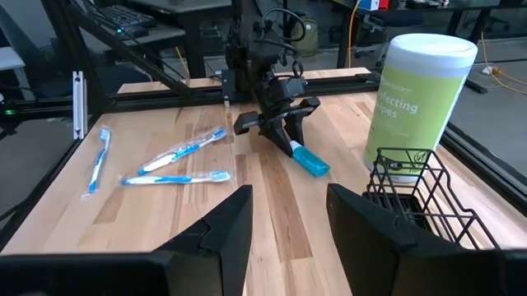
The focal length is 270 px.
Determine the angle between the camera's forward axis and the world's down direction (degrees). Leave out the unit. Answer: 53
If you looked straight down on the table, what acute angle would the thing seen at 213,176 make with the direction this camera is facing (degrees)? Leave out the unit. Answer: 90
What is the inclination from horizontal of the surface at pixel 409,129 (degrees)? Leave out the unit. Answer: 88
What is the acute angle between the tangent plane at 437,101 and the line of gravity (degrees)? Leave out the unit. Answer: 1
